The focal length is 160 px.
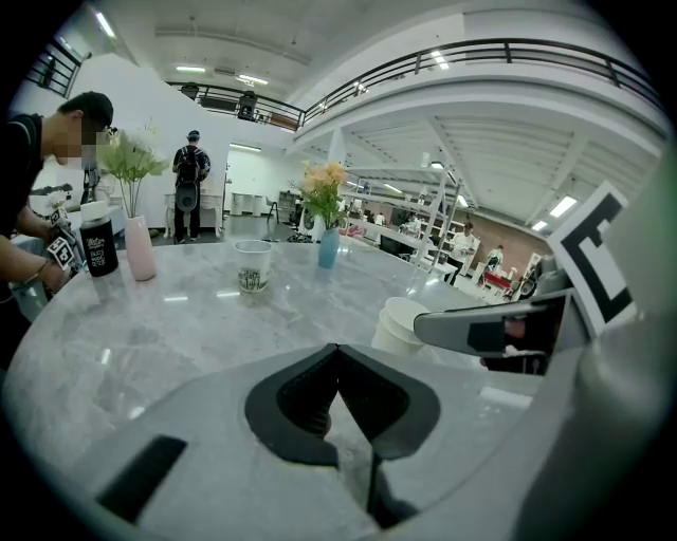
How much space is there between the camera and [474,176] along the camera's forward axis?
2.936 metres

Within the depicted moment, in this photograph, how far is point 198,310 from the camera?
20.4cm

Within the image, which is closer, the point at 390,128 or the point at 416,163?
the point at 390,128

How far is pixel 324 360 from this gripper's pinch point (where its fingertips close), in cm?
2.9

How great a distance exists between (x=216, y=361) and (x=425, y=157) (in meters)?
2.270

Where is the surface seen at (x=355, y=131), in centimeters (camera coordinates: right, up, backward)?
(36.9, 292.9, -284.0)

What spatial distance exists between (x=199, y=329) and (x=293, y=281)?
0.712ft

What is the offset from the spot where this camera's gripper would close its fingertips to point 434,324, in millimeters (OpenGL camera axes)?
(68, 7, -3)

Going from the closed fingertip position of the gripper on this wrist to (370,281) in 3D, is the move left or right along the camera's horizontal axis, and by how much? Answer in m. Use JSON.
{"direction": "right", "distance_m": 0.086}

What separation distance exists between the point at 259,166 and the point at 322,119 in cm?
246.2

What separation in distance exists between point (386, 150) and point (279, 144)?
3.053m

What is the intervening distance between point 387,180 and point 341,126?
137.7 centimetres

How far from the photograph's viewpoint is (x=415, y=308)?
192 mm

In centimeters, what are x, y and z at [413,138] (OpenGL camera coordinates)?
(146.3, 252.8, -249.0)

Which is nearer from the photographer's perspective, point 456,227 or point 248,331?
point 248,331

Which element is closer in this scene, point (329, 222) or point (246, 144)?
point (329, 222)

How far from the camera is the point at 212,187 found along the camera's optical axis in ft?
7.727

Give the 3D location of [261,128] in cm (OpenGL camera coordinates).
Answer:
(-212.7, 383.2, -333.6)

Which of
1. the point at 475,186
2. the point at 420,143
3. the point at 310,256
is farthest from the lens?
the point at 475,186

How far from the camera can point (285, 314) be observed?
257mm

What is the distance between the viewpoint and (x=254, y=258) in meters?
0.254

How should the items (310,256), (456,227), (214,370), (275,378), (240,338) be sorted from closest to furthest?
(275,378)
(214,370)
(240,338)
(310,256)
(456,227)

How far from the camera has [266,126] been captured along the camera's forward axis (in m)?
3.353

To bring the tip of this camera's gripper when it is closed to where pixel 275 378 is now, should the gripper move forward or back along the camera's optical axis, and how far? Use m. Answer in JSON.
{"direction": "back", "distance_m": 0.048}

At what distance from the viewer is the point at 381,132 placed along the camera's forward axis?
2.641 meters

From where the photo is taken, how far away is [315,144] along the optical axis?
359.7 cm

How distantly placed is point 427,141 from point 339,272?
3.516m
